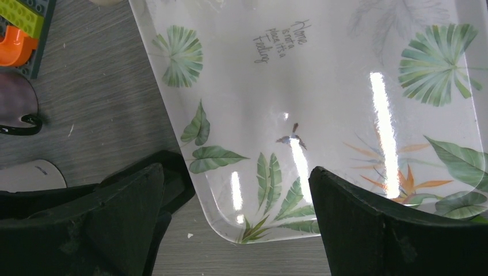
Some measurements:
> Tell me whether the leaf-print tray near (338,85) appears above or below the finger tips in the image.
In the image, the leaf-print tray near (338,85) is above the finger tips.
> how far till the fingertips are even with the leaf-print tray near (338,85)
119 mm.
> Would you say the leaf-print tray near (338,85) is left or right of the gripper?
Right, that's it.
